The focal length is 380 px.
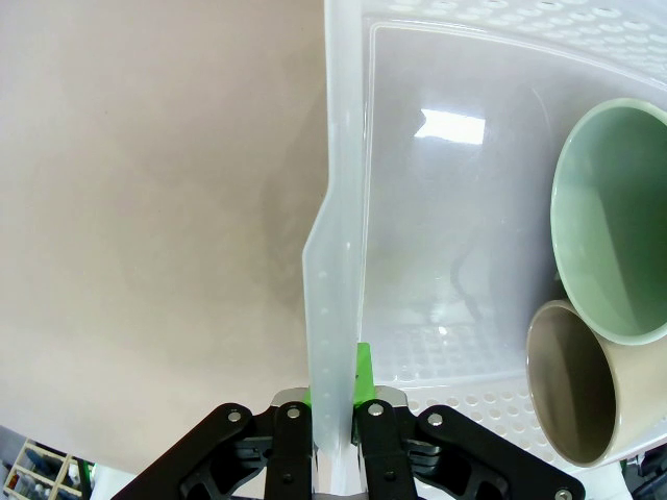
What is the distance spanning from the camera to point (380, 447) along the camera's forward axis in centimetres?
8.4

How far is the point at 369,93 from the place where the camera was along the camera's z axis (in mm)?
137

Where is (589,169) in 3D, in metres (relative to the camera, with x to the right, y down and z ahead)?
(0.119, -0.040, 0.144)

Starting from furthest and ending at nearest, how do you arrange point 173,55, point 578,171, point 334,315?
point 578,171, point 173,55, point 334,315

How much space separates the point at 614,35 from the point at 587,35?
0.046ft

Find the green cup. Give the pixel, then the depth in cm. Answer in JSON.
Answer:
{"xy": [616, 219], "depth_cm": 15.4}

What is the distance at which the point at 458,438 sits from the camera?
8.6 centimetres

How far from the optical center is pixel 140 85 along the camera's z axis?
129 mm

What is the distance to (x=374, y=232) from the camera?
168 mm

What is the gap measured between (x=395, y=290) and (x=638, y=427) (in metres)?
0.142

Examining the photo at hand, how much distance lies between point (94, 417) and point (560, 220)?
1.178 feet

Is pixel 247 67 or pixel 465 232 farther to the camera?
pixel 465 232

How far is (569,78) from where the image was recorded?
130 millimetres

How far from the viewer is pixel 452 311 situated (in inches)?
7.45

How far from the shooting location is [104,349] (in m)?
0.208

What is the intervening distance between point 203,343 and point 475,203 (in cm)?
16.0

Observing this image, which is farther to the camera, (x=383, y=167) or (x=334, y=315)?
(x=383, y=167)

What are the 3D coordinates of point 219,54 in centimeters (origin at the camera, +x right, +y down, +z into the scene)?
(-4.3, -7.6, 12.4)
